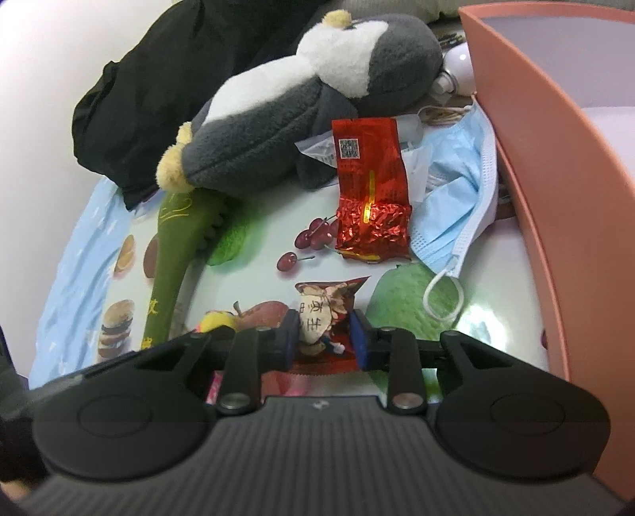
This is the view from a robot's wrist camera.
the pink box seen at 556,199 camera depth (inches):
4.2
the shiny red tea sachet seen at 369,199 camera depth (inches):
8.1
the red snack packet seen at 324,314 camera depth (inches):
5.4
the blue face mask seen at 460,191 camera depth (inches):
7.4
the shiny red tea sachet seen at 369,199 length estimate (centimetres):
10.0
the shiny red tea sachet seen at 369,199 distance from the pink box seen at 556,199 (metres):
0.126
